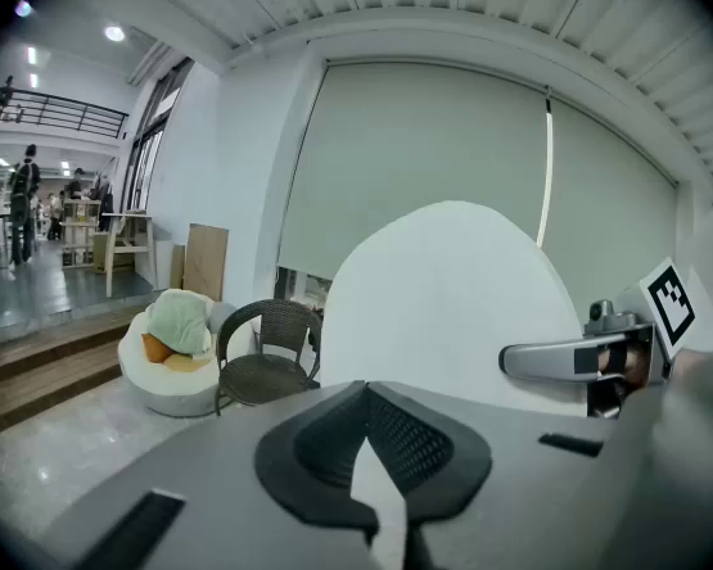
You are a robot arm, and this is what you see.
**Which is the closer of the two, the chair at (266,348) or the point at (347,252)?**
The chair at (266,348) is nearer.

